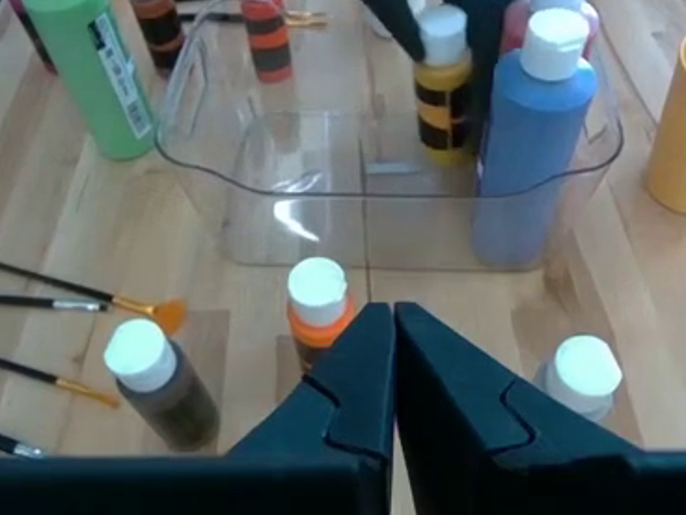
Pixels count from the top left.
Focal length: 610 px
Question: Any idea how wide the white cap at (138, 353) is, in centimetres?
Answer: 3.2 cm wide.

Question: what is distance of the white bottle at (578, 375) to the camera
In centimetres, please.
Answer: Its depth is about 24.4 cm.

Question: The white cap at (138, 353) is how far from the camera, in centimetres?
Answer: Its depth is about 26.2 cm.

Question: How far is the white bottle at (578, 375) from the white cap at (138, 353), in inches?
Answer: Close to 7.3 in.

